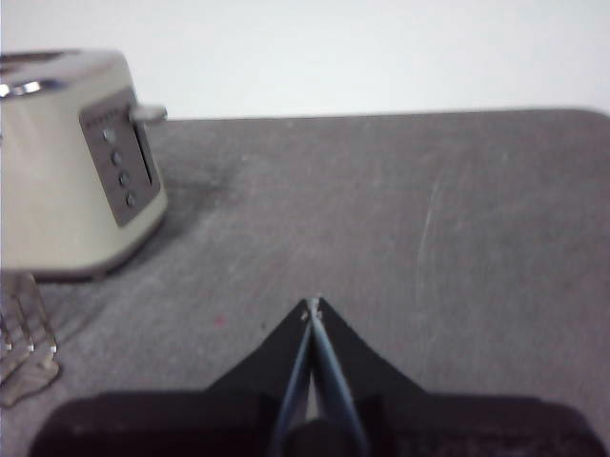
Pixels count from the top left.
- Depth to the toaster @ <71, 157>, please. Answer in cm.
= 33.4
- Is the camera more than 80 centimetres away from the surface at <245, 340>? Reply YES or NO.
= NO.
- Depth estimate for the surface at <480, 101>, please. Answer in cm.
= 72.1
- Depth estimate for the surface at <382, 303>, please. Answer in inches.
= 13.5
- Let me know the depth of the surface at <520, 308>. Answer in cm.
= 32.4
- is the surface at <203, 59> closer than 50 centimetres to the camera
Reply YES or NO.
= NO.
